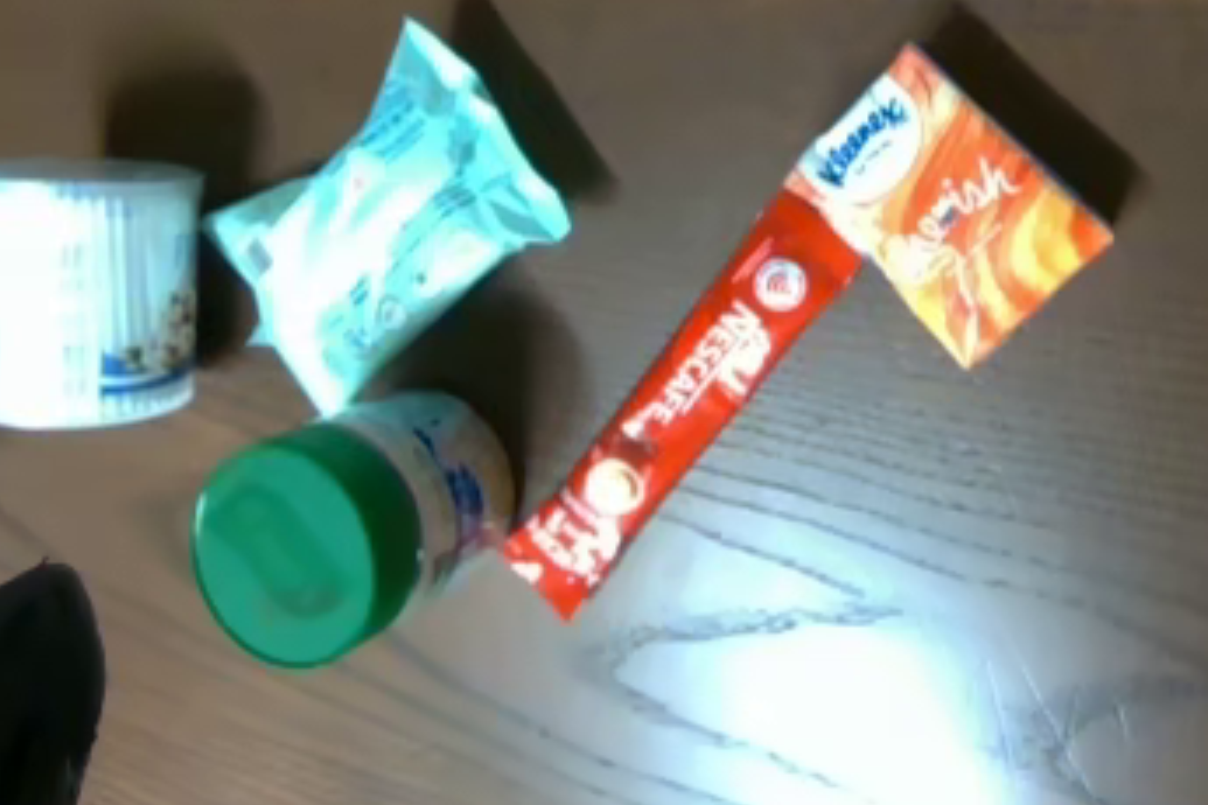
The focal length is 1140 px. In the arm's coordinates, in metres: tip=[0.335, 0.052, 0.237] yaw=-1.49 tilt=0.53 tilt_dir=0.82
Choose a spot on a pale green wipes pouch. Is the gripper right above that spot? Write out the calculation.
Pale green wipes pouch: pixel (358, 246)
Going straight down, the gripper lands at: (963, 343)
Error right in the image: about -0.190 m
Error up in the image: about 0.020 m
Image right, in the arm's axes = (cos(yaw), sin(yaw)) = (cos(-1.49), sin(-1.49)) = (0.081, -0.997)
Image up, in the arm's axes = (-sin(yaw), cos(yaw)) = (0.997, 0.081)
Move = error right * image right + error up * image up = -0.190 * (0.081, -0.997) + 0.020 * (0.997, 0.081) = (0.005, 0.191) m
New position = tip + move = (0.335, 0.052) + (0.005, 0.191) = (0.340, 0.243) m
Length of the move = sqrt(0.005^2 + 0.191^2) = 0.191 m
Lined up (within 0.02 m)? 0.191 >= 0.02, so no
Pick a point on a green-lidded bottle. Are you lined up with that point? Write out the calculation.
Green-lidded bottle: pixel (351, 509)
Going straight down, the gripper lands at: (963, 343)
Error right in the image: about -0.155 m
Error up in the image: about -0.048 m
Image right, in the arm's axes = (cos(yaw), sin(yaw)) = (cos(-1.49), sin(-1.49)) = (0.081, -0.997)
Image up, in the arm's axes = (-sin(yaw), cos(yaw)) = (0.997, 0.081)
Move = error right * image right + error up * image up = -0.155 * (0.081, -0.997) + (-0.048) * (0.997, 0.081) = (-0.060, 0.151) m
New position = tip + move = (0.335, 0.052) + (-0.060, 0.151) = (0.275, 0.203) m
Length of the move = sqrt((-0.060)^2 + 0.151^2) = 0.162 m
Lined up (within 0.02 m)? 0.162 >= 0.02, so no
